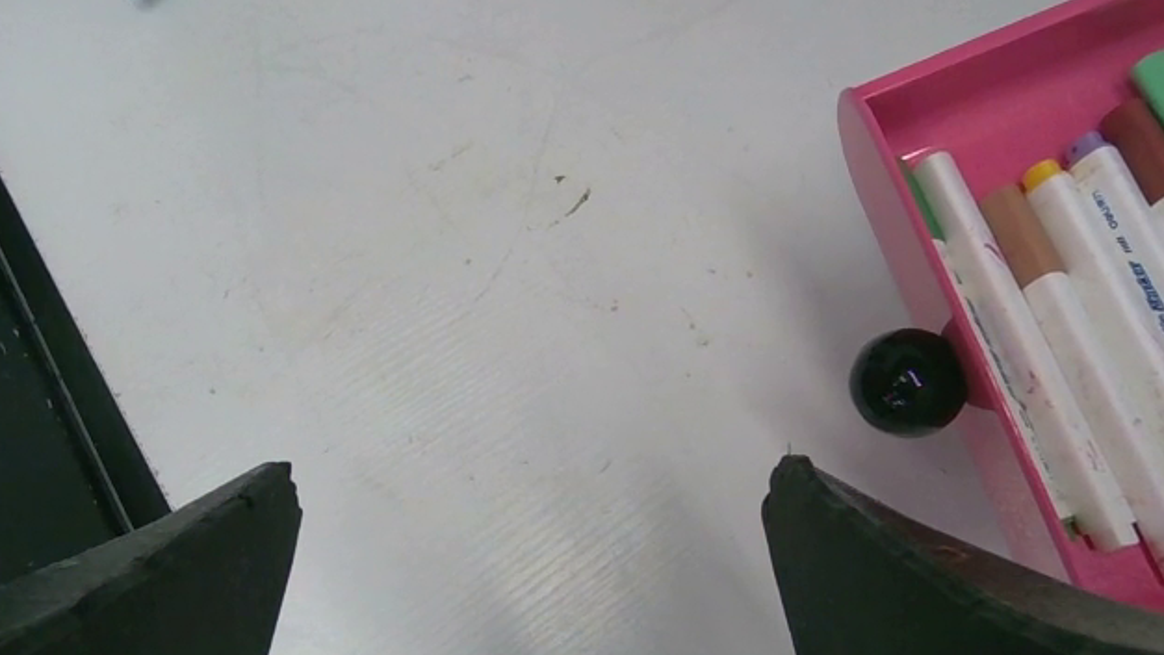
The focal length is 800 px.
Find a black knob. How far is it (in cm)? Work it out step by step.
Position in the image: (905, 379)
Opposite edges: (889, 332), (923, 434)
Apparent size = sqrt((923 - 889)^2 + (434 - 332)^2) = 108 px
Actual size ≈ 2.9 cm
Distance = focal length * actual size / apparent size = 800 * 2.9 / 108 = 21.5 cm
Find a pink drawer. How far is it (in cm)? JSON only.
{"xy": [997, 101], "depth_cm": 24.2}
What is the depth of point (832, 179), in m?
0.371
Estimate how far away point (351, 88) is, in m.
0.414
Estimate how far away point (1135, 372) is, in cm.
21.3
